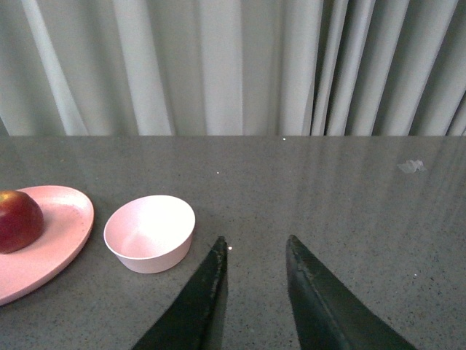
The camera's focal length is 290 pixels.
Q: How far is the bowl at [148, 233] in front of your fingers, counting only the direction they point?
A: 25.3 centimeters
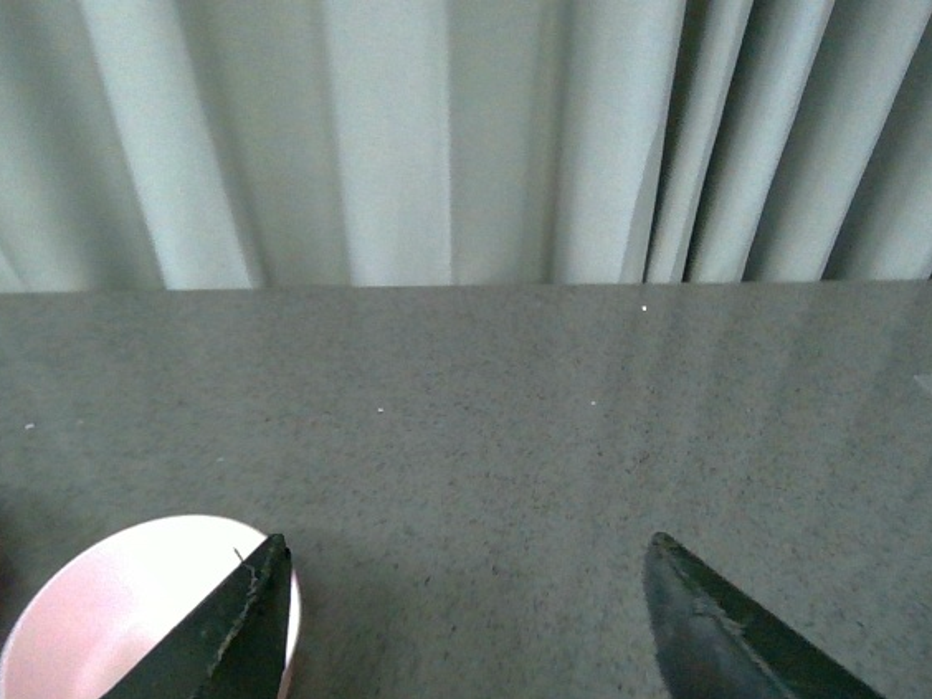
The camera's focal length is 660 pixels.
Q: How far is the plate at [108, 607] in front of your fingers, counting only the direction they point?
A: 13.8 centimeters
